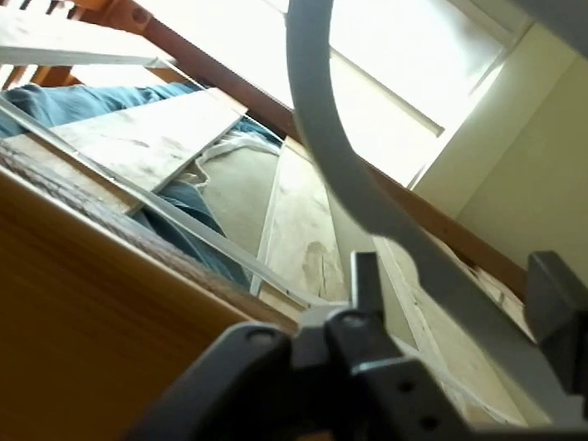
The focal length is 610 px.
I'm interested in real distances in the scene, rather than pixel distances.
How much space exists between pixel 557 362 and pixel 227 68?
1.024 meters

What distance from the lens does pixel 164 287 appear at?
17.7 cm

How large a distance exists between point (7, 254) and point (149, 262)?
0.037 m

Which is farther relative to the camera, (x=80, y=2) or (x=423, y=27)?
(x=423, y=27)

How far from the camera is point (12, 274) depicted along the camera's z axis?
174 mm

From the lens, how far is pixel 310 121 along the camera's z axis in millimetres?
132

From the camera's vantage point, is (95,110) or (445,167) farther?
(445,167)

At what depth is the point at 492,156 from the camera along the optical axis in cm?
121.9

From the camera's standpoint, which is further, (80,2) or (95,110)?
(80,2)

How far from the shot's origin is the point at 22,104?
1.416ft

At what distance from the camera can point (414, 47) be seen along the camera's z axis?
46.38 inches

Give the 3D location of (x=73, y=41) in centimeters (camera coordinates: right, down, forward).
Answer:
(-22.6, -18.6, 65.1)

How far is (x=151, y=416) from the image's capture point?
10.0cm

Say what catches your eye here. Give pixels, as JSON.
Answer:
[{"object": "hanger", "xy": [330, 155]}]

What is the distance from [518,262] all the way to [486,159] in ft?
0.747

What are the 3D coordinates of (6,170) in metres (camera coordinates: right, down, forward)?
(-0.079, -0.014, 0.176)

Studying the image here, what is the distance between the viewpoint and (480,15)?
3.811 ft

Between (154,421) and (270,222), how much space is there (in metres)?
0.449
